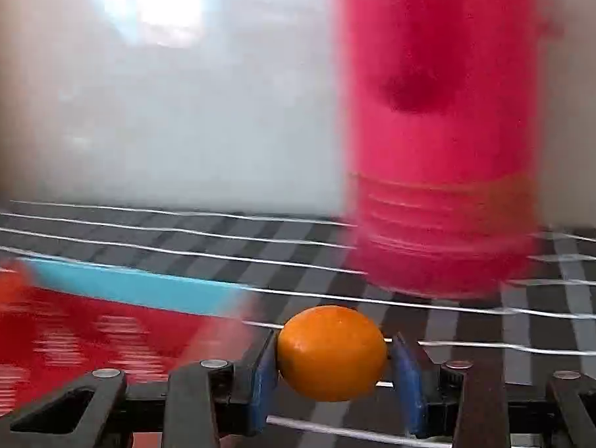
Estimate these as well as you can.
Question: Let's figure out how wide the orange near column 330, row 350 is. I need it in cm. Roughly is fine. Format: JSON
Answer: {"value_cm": 3}

